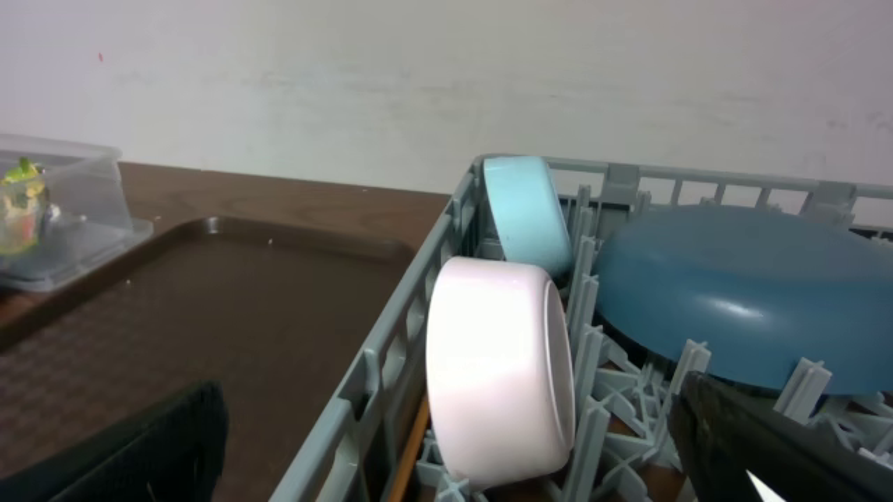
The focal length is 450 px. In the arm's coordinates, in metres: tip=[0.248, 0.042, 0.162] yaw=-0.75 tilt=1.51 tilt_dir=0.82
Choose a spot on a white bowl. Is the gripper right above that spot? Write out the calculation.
White bowl: pixel (500, 374)
Where the gripper would land: below the image
Offset right in the image ~ 0.022 m
Offset up in the image ~ 0.073 m
Image right, in the arm's axes = (cos(yaw), sin(yaw)) = (cos(-0.75), sin(-0.75)) = (0.732, -0.682)
Image up, in the arm's axes = (-sin(yaw), cos(yaw)) = (0.682, 0.732)
Move = offset right * image right + offset up * image up = 0.022 * (0.732, -0.682) + 0.073 * (0.682, 0.732) = (0.066, 0.038) m
New position = tip + move = (0.248, 0.042) + (0.066, 0.038) = (0.314, 0.080) m
Distance to move = sqrt(0.066**2 + 0.038**2) = 0.076 m
Lined up (within 0.02 m)? 0.076 >= 0.02, so no
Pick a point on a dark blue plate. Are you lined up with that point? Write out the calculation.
Dark blue plate: pixel (755, 280)
Where the gripper would land: below the image
Offset right in the image ~ 0.177 m
Offset up in the image ~ 0.152 m
Image right, in the arm's axes = (cos(yaw), sin(yaw)) = (cos(-0.75), sin(-0.75)) = (0.732, -0.682)
Image up, in the arm's axes = (-sin(yaw), cos(yaw)) = (0.682, 0.732)
Move = offset right * image right + offset up * image up = 0.177 * (0.732, -0.682) + 0.152 * (0.682, 0.732) = (0.233, -0.009) m
New position = tip + move = (0.248, 0.042) + (0.233, -0.009) = (0.481, 0.033) m
Distance to move = sqrt(0.233**2 + (-0.009)**2) = 0.233 m
Lined up (within 0.02 m)? 0.233 >= 0.02, so no
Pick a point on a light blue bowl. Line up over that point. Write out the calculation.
Light blue bowl: pixel (525, 207)
Where the gripper would land: below the image
Offset right in the image ~ 0.059 m
Offset up in the image ~ 0.243 m
Image right, in the arm's axes = (cos(yaw), sin(yaw)) = (cos(-0.75), sin(-0.75)) = (0.732, -0.682)
Image up, in the arm's axes = (-sin(yaw), cos(yaw)) = (0.682, 0.732)
Move = offset right * image right + offset up * image up = 0.059 * (0.732, -0.682) + 0.243 * (0.682, 0.732) = (0.209, 0.138) m
New position = tip + move = (0.248, 0.042) + (0.209, 0.138) = (0.457, 0.180) m
Distance to move = sqrt(0.209**2 + 0.138**2) = 0.250 m
Lined up before moving (within 0.02 m)? 0.250 >= 0.02, so no
